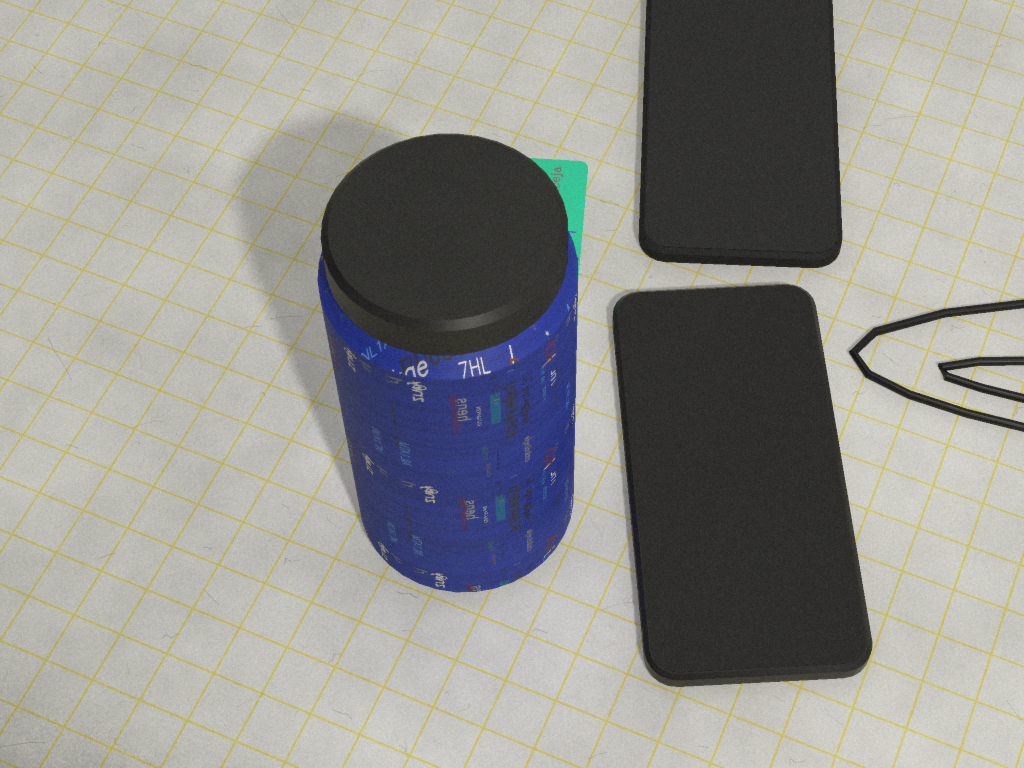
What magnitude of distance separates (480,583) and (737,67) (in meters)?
0.235

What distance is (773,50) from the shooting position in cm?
68.5

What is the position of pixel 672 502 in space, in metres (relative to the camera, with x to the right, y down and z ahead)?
(0.052, 0.038, 0.582)

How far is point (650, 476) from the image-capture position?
587 millimetres

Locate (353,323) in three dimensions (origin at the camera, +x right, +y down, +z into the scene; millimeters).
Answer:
(-41, -16, 469)

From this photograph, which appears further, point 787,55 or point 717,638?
point 787,55

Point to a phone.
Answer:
(737, 489)

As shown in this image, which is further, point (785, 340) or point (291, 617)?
point (785, 340)

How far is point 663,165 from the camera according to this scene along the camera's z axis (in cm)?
65.6

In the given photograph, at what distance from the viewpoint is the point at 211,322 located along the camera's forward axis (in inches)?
24.92

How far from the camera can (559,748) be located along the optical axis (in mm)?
547

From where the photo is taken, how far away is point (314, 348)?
2.054 feet

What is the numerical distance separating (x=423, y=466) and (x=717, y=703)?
0.412 feet

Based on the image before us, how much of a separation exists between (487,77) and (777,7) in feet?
0.378

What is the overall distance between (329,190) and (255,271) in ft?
0.143

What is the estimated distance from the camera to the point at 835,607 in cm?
56.1

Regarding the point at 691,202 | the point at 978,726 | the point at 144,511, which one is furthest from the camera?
the point at 691,202

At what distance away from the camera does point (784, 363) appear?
609mm
